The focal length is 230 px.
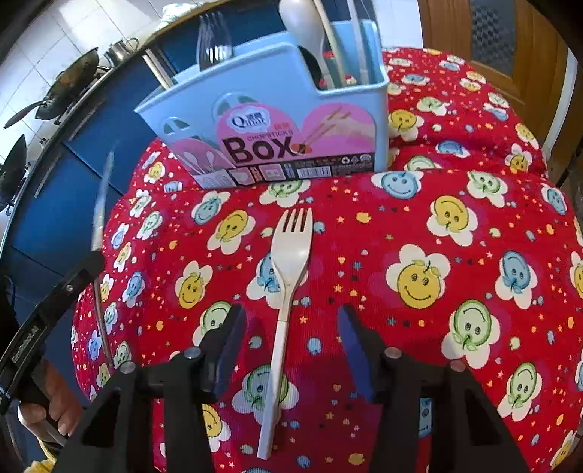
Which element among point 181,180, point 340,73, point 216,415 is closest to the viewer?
point 216,415

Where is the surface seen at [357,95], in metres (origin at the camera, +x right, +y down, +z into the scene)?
(0.039, -0.085, 0.115)

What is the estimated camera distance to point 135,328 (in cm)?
16.7

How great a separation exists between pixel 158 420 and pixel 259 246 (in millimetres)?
168

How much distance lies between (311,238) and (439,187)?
0.328ft

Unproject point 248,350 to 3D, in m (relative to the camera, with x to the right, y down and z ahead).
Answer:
(-0.026, 0.070, 0.127)

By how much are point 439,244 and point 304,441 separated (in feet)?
0.462

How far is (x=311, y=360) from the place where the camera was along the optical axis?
0.373 ft

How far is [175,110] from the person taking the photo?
0.444 ft

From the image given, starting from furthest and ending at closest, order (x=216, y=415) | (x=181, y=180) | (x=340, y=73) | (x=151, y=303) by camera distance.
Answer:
(x=181, y=180) → (x=151, y=303) → (x=340, y=73) → (x=216, y=415)

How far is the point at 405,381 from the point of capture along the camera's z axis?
0.056 m

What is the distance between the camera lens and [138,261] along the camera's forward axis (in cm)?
20.4

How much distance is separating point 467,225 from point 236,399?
0.186 metres

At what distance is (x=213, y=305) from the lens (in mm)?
151

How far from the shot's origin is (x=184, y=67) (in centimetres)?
51.0

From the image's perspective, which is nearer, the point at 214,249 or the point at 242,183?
the point at 214,249

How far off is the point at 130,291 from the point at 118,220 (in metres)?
0.136

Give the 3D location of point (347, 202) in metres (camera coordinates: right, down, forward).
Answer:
(0.039, -0.024, 0.156)

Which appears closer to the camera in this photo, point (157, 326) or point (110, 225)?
point (157, 326)

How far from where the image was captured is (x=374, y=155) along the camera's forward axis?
156mm

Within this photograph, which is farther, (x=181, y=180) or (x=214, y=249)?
(x=181, y=180)

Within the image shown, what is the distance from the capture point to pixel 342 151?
15.5 cm

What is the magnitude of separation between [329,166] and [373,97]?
0.067 metres
